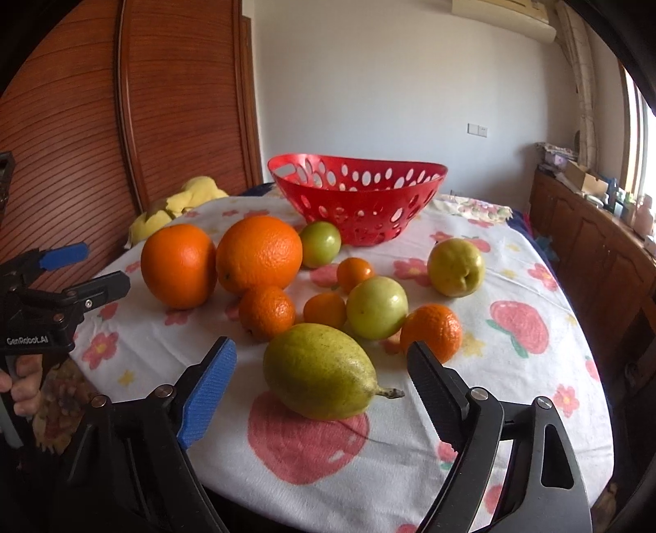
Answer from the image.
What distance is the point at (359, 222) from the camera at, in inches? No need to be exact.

11 inches

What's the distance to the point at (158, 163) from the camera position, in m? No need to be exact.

0.74 meters

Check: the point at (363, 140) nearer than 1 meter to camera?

No

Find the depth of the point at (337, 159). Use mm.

421 millimeters

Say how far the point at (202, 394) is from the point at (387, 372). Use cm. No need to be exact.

13 centimeters

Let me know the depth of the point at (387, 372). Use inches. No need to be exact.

7 inches

